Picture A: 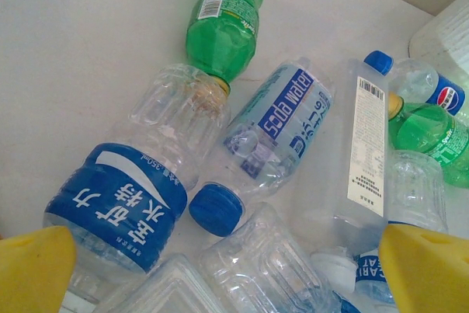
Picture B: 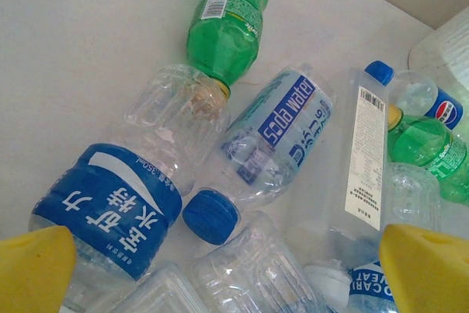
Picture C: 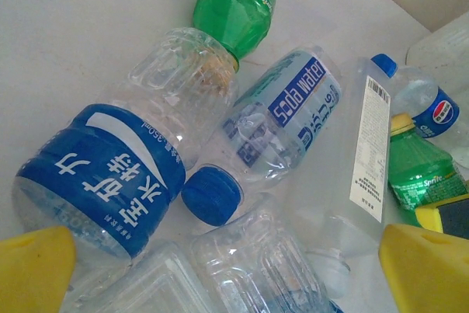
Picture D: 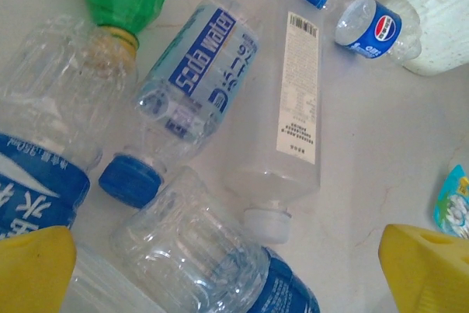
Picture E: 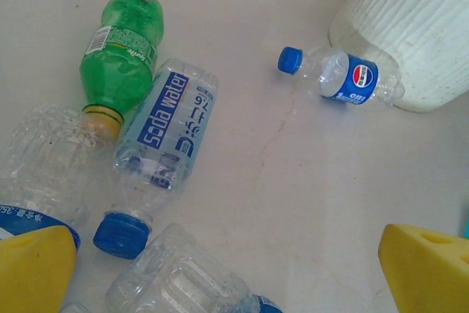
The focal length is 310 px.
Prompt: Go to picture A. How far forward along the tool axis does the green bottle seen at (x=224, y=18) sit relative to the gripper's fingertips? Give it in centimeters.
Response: 18.0 cm along the approach axis.

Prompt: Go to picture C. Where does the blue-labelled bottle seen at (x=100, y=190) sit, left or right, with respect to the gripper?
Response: Left for the blue-labelled bottle seen at (x=100, y=190).

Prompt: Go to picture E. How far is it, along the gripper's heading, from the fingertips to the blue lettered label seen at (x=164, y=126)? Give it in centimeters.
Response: The blue lettered label seen at (x=164, y=126) is 12.8 cm ahead.

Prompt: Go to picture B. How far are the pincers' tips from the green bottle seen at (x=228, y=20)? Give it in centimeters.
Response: About 17.9 cm from the green bottle seen at (x=228, y=20).

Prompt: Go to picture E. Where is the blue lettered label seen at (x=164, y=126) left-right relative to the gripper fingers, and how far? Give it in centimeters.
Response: 4.3 cm to the left, roughly.

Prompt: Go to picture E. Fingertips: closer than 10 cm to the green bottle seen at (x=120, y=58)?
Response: no

